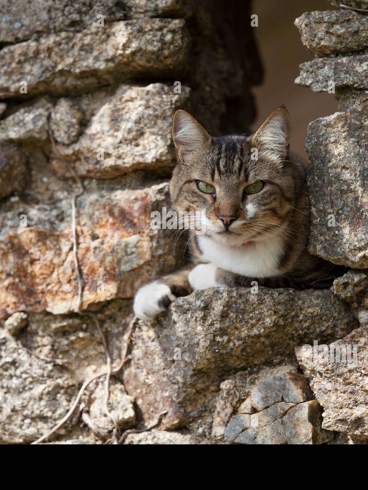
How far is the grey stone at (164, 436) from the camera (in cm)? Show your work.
Edges: (125, 439), (195, 439)
Real size ~ 30.9 cm
Apparent size = 195 - 125 = 70 px
Focal length ~ 650 px
Distance = focal length * real size / apparent size = 650 * 30.9 / 70 = 286.9 cm
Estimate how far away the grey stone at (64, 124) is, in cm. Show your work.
Edges: (66, 98), (66, 145)
Real size ~ 22.7 cm
Apparent size = 145 - 98 = 47 px
Distance = focal length * real size / apparent size = 650 * 22.7 / 47 = 313.9 cm
